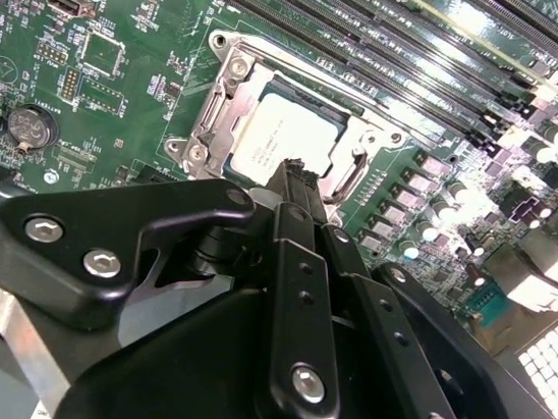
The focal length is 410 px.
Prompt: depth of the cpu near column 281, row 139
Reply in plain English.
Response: In camera coordinates, the cpu near column 281, row 139 has a depth of 7.5 inches.

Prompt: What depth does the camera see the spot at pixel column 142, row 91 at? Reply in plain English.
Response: Relative to the camera, the spot at pixel column 142, row 91 sits at a depth of 7.3 inches.

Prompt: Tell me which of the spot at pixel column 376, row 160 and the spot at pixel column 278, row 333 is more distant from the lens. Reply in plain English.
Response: In terms of distance to the camera, between the spot at pixel column 376, row 160 and the spot at pixel column 278, row 333 the larger belongs to the spot at pixel column 376, row 160.

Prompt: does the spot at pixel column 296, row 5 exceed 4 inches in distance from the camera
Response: Yes.

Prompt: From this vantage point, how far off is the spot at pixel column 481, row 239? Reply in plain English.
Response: By my estimate, the spot at pixel column 481, row 239 is 8.9 inches from the camera.

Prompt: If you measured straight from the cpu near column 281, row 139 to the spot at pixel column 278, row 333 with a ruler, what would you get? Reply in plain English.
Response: A straight line from the cpu near column 281, row 139 to the spot at pixel column 278, row 333 would be 5.1 inches long.

